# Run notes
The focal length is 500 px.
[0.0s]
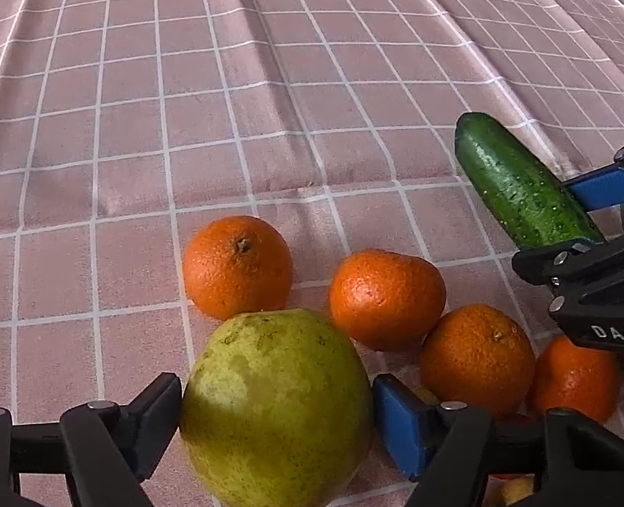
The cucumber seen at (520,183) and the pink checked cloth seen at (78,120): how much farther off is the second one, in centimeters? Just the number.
4.8
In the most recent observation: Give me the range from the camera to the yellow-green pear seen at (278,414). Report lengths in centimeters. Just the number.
12.0
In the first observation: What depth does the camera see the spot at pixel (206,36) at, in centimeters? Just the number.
32.3
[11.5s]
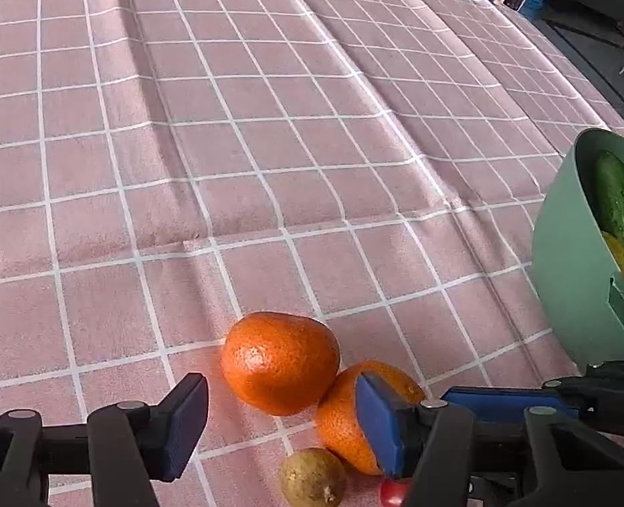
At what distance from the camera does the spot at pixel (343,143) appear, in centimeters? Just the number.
32.1
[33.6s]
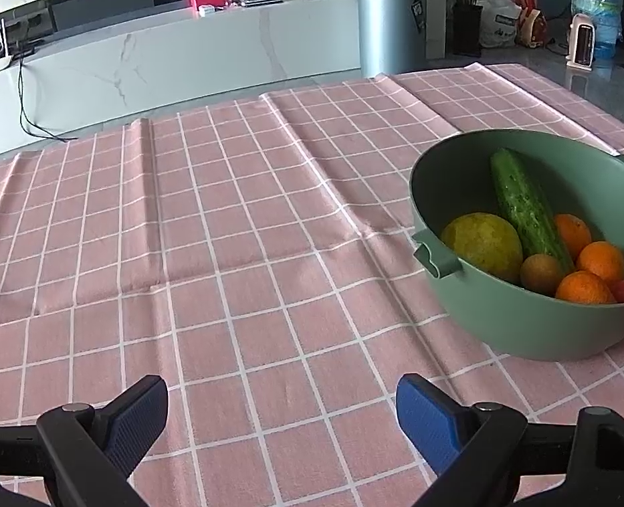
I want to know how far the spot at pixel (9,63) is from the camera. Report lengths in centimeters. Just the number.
145.1
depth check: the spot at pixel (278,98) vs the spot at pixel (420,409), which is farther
spot at pixel (278,98)
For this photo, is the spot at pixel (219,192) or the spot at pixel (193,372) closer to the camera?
spot at pixel (193,372)
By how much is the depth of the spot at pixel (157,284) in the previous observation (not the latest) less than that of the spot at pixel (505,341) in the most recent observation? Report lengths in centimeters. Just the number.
5.4
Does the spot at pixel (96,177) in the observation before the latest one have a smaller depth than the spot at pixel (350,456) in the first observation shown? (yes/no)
no
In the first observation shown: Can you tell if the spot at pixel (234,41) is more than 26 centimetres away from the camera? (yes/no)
yes
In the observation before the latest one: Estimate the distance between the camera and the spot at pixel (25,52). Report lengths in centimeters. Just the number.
28.1
